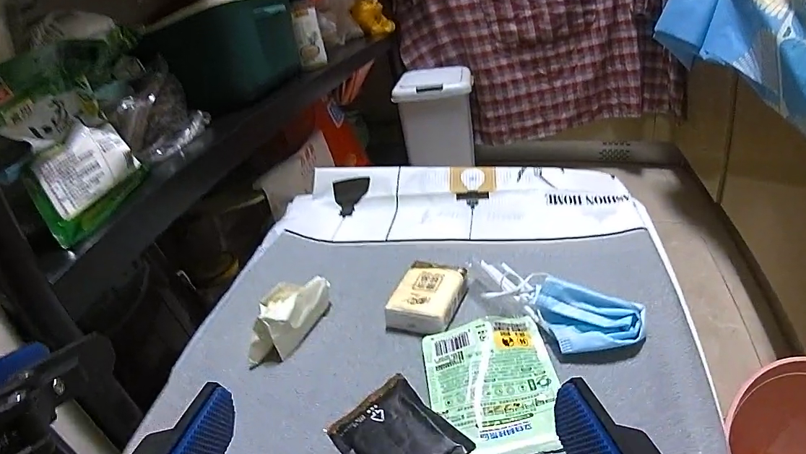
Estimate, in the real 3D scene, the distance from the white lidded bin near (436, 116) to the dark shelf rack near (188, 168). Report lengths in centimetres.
around 74.6 centimetres
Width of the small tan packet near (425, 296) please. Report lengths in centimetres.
around 5.9 centimetres
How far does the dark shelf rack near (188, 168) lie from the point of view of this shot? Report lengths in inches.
around 16.3 inches
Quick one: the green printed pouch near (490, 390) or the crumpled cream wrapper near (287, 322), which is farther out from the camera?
the crumpled cream wrapper
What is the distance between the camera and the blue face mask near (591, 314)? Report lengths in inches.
around 12.8 inches
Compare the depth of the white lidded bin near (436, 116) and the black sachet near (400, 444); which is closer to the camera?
the black sachet
